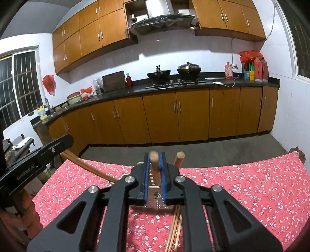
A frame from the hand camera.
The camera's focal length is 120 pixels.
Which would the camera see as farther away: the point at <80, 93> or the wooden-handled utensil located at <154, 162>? The point at <80, 93> is more distant.
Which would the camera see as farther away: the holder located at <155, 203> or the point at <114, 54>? The point at <114, 54> is more distant.
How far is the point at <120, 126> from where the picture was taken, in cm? About 153.0cm from the camera.
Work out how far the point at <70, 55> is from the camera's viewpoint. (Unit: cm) Estimated at 134.5cm.
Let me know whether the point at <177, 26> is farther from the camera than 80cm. Yes.
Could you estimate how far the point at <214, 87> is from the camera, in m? Roughly 1.122m.
